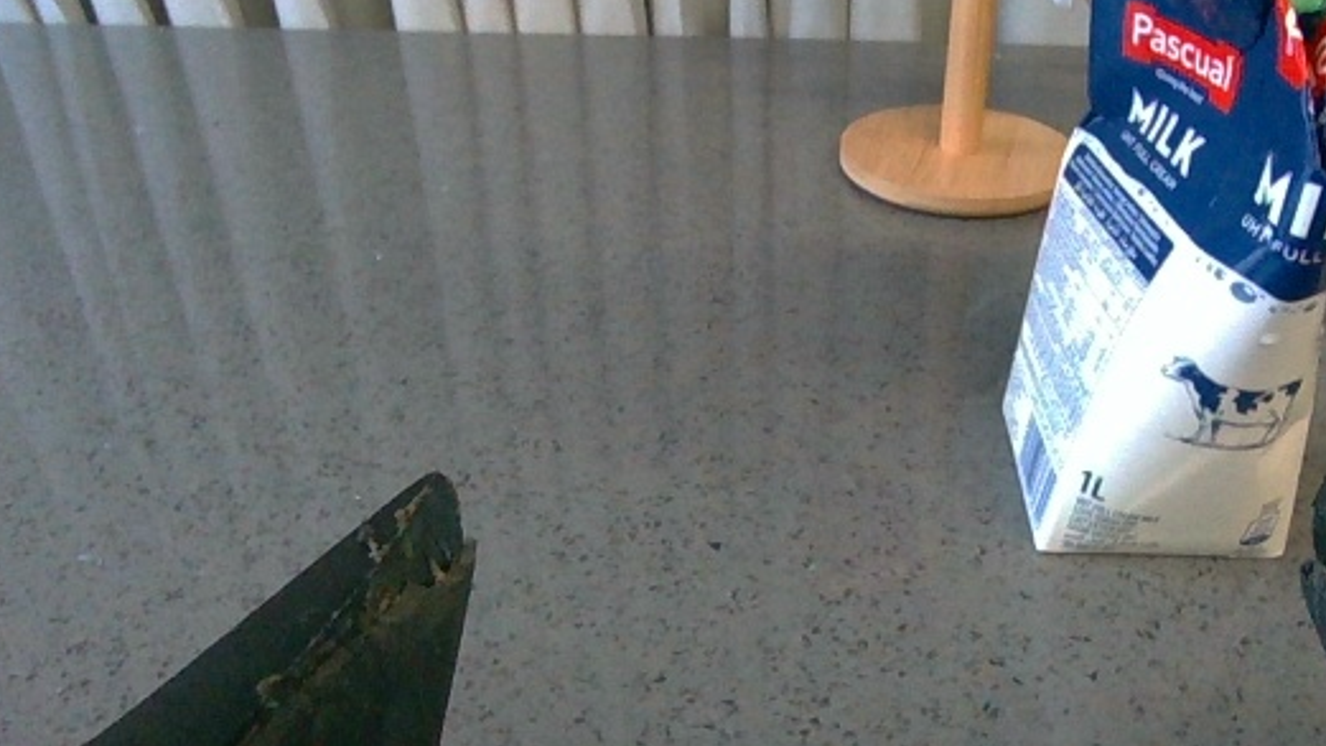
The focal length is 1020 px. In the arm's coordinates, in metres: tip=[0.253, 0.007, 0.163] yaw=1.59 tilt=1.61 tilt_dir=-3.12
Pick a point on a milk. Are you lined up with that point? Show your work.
Milk: at (1200, 184)
Going straight down, the gripper lands: below the picture
Gap right in the picture ≈ 0.094 m
Gap up in the picture ≈ 0.146 m
Picture right, in the arm's axes = (cos(yaw), sin(yaw)) = (cos(1.59), sin(1.59)) = (-0.019, 1.000)
Picture up, in the arm's axes = (-sin(yaw), cos(yaw)) = (-1.000, -0.019)
Move = gap right * picture right + gap up * picture up = 0.094 * (-0.019, 1.000) + 0.146 * (-1.000, -0.019) = (-0.148, 0.091) m
New position = tip + move = (0.253, 0.007) + (-0.148, 0.091) = (0.105, 0.098) m
Length of the move = sqrt((-0.148)^2 + 0.091^2) = 0.174 m
Lined up (within 0.02 m)? 0.174 >= 0.02, so no
